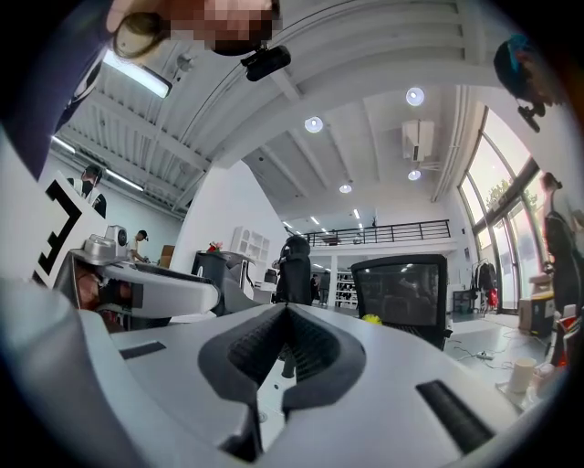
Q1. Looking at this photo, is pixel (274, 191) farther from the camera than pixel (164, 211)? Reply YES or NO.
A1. YES.

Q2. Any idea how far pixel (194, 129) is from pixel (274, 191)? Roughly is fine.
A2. 5.5 m.

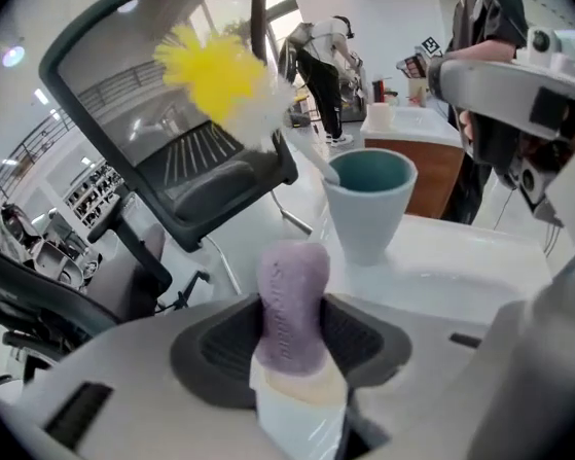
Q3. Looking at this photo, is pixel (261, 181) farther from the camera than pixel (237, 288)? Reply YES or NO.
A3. NO.

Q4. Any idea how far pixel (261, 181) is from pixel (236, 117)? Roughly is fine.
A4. 0.4 m.

